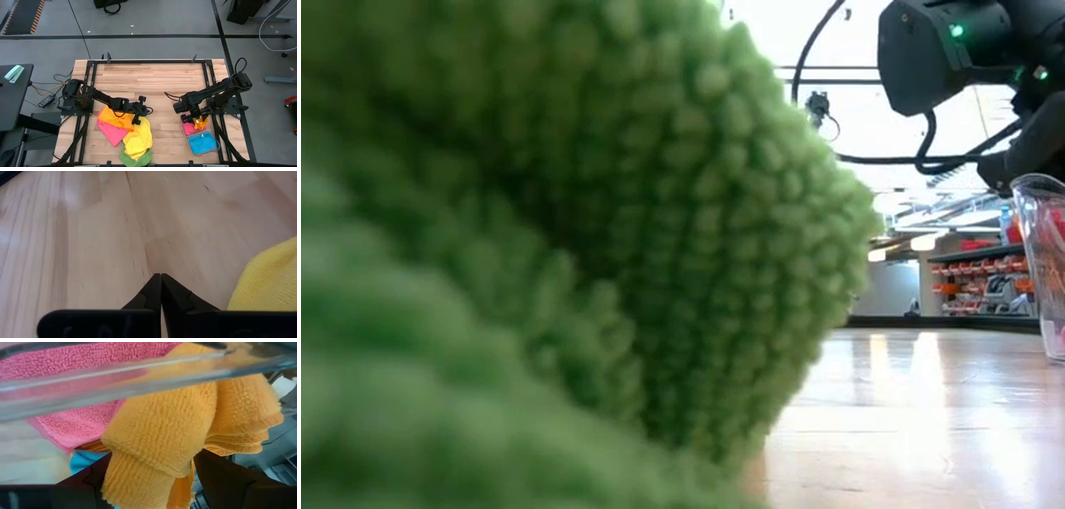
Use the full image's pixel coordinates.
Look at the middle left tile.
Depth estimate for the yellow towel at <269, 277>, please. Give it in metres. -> 0.102
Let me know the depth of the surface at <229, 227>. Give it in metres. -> 0.142
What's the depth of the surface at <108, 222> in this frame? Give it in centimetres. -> 20.5
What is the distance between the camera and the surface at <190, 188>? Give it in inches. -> 7.0
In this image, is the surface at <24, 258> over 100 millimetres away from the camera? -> Yes
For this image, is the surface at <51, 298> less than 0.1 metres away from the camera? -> No
